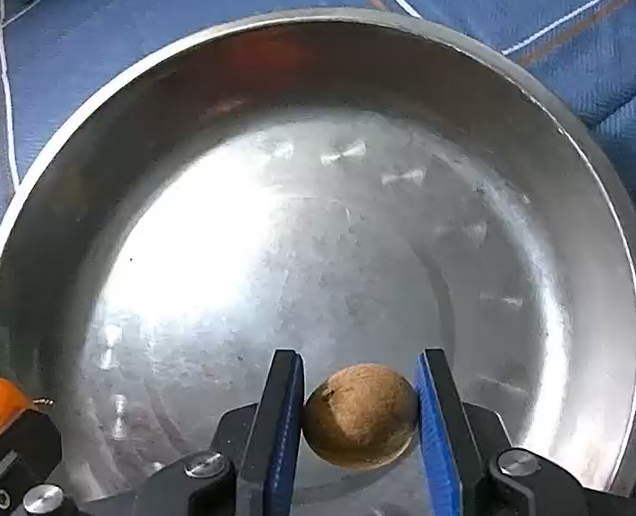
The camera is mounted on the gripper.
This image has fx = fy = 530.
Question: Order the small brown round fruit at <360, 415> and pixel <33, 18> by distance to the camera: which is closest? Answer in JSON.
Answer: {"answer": "small brown round fruit at <360, 415>"}

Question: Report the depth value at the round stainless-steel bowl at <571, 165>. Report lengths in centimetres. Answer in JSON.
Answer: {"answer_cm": 14.7}

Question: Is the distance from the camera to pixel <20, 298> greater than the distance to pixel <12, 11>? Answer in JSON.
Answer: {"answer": false}

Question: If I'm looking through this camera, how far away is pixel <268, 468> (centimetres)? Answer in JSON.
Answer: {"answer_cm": 8.2}

